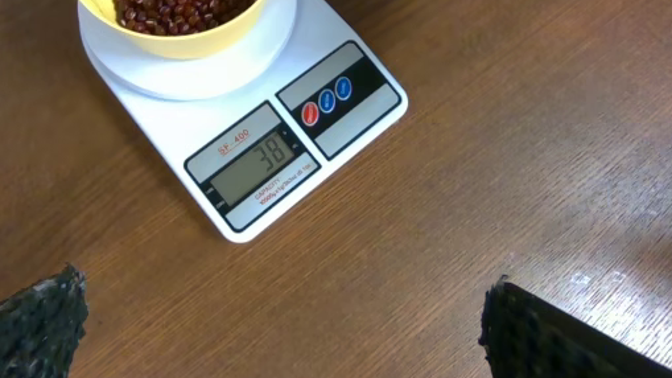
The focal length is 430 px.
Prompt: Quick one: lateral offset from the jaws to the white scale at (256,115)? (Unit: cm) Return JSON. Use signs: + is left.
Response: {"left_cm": 2.2}

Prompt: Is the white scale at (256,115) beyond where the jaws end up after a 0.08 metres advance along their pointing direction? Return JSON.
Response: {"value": true}

